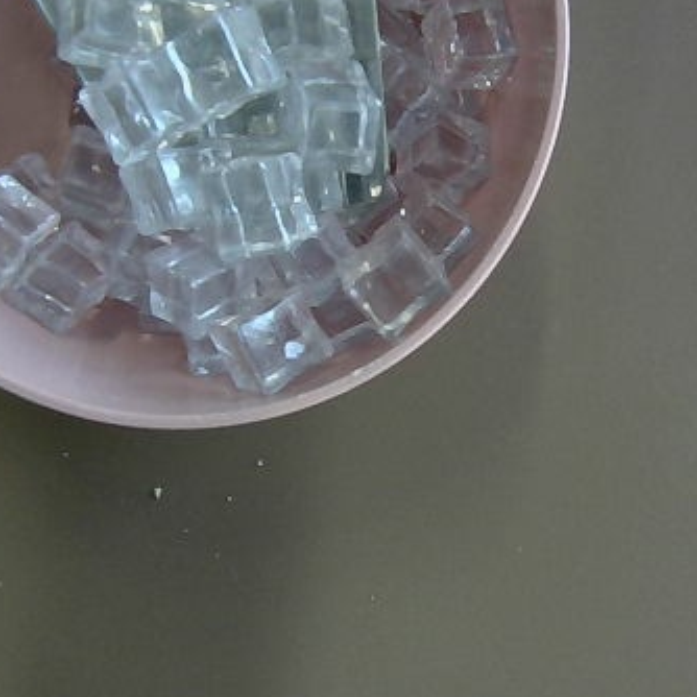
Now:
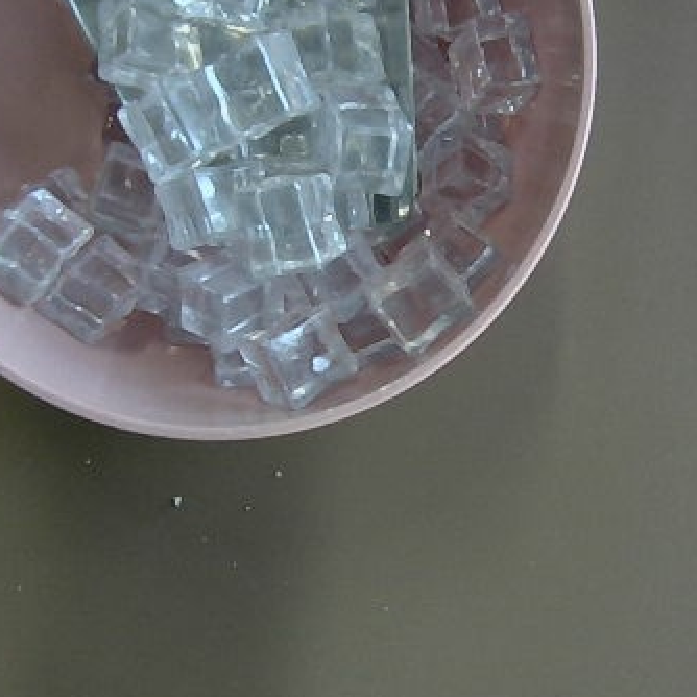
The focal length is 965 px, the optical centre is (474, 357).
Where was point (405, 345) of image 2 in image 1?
[381, 328]
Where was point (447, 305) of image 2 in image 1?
[422, 286]
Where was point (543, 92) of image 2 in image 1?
[519, 66]
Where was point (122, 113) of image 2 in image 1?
[83, 94]
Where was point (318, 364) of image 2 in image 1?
[291, 349]
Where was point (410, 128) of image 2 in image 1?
[379, 103]
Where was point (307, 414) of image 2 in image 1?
[281, 400]
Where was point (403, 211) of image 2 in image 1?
[376, 191]
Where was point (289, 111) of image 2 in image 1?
[253, 88]
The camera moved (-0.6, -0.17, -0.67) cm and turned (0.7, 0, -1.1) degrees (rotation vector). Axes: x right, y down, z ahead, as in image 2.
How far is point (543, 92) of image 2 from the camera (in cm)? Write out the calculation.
In image 1: (519, 66)
Lens distortion: small
With the camera's turn undone = (519, 66) rotated by (-0.7, 0, 1.1) degrees = (524, 80)
Parallax in x = 524 - 543 = -19 px
Pixels from centre = 524 - 474 = 50 px
Depth = (focal length * move right - pixels from centre * move ahead) / parallax = (965 * (-0.6) - 50 * (-0.67)) / (-19) = (-579 - (-33.5)) / (-19) = -545.5 / (-19) = 28.7 cm
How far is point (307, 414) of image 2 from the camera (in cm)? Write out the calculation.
In image 1: (281, 400)
Lens distortion: small
With the camera's turn undone = (281, 400) rotated by (-0.7, 0, 1.1) degrees = (280, 408)
Parallax in x = 280 - 307 = -27 px
Pixels from centre = 280 - 474 = -194 px
Depth = (focal length * move right - pixels from centre * move ahead) / parallax = (965 * (-0.6) - (-194) * (-0.67)) / (-27) = (-579 - 129.98) / (-27) = -708.98 / (-27) = 26.3 cm
